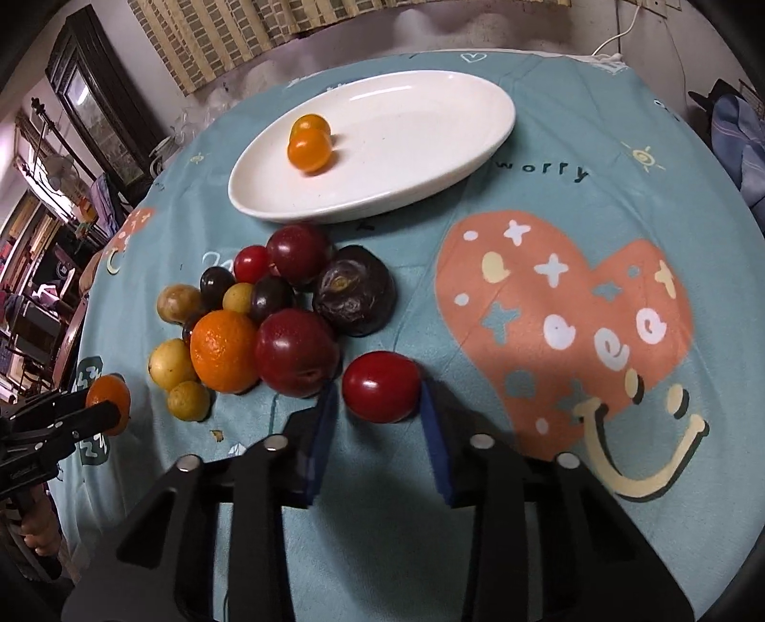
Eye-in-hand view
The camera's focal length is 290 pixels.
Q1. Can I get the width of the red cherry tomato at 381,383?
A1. 3.2 centimetres

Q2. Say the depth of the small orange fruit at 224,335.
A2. 13.1 centimetres

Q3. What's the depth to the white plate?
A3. 21.9 centimetres

